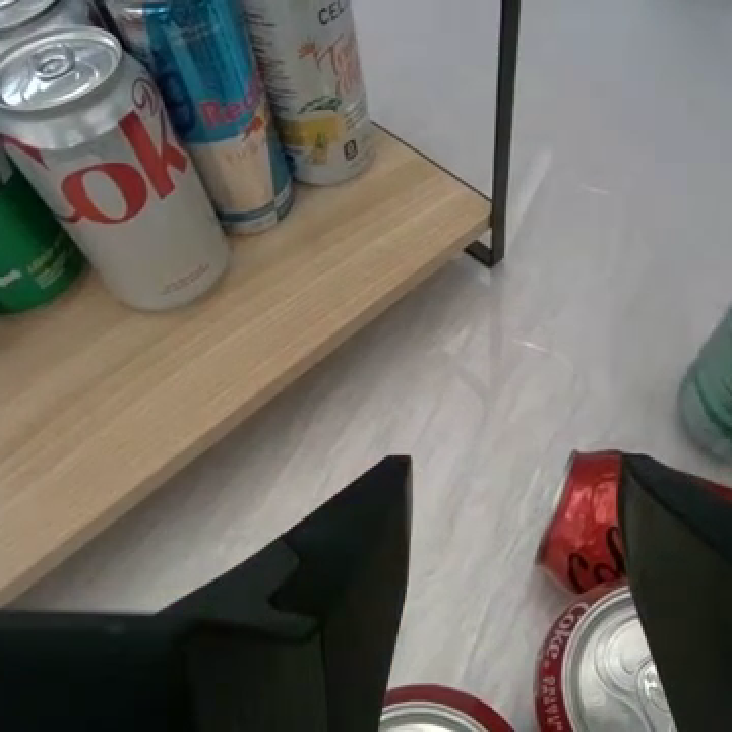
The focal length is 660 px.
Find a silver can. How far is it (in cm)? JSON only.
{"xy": [76, 108], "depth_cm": 24.4}
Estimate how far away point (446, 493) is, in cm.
32.8
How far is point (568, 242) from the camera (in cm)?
41.1
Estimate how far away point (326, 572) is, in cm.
6.6
